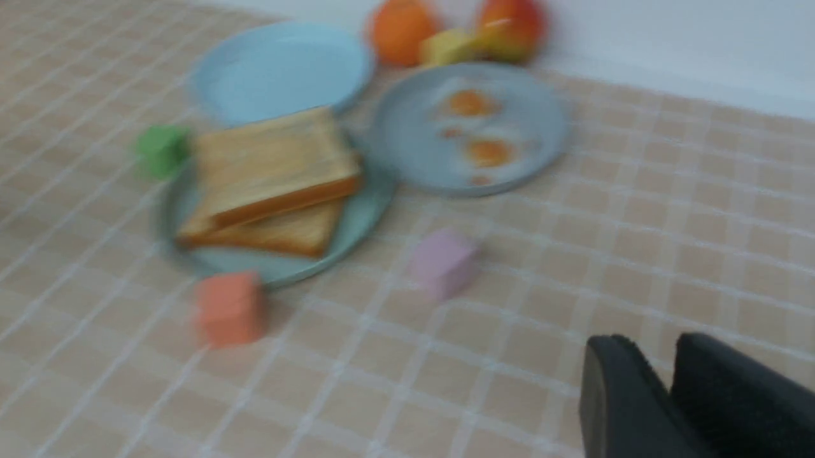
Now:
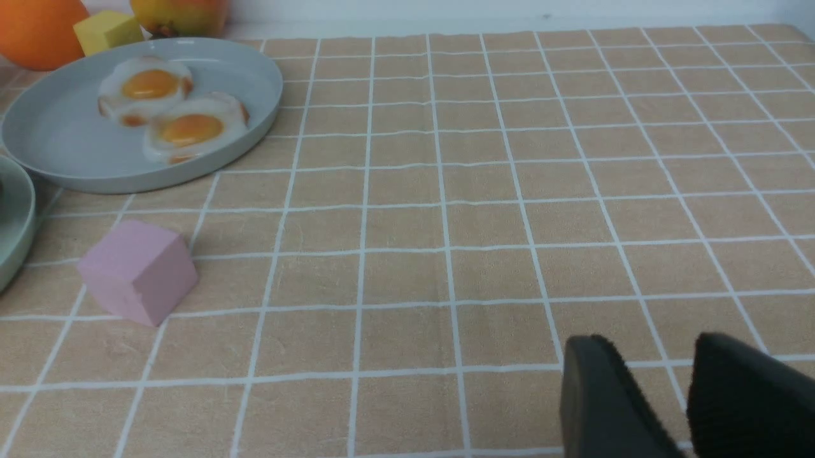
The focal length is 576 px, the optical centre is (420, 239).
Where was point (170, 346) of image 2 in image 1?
[448, 319]
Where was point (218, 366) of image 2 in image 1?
[475, 344]
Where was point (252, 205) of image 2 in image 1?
[519, 229]
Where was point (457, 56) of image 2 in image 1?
[727, 130]
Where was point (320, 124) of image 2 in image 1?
[586, 171]
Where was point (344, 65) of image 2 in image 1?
[621, 115]
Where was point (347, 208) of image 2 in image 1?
[584, 251]
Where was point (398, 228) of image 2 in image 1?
[624, 284]
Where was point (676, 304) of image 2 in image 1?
out of view
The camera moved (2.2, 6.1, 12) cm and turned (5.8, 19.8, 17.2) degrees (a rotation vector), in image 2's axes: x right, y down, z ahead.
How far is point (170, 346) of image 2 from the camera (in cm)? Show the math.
Match in image 1: (448, 319)
Lens distortion: small
With the camera's turn undone = (448, 319) rotated by (-5.8, -19.8, -17.2) degrees = (279, 402)
Disparity in x = 279 - 170 = 109 px
Pixels from centre = 279 - 420 = -141 px
Depth = (focal length · move right - pixels from centre · move ahead) / disparity = (576 · 2.2 - (-141) · 12) / 109 = (1267.2 - (-1692)) / 109 = 2959.2 / 109 = 27.1 cm
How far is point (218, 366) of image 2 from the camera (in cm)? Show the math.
Match in image 1: (475, 344)
Lens distortion: small
With the camera's turn undone = (475, 344) rotated by (-5.8, -19.8, -17.2) degrees = (314, 416)
Disparity in x = 314 - 218 = 96 px
Pixels from centre = 314 - 420 = -106 px
Depth = (focal length · move right - pixels from centre · move ahead) / disparity = (576 · 2.2 - (-106) · 12) / 96 = (1267.2 - (-1272)) / 96 = 2539.2 / 96 = 26.4 cm
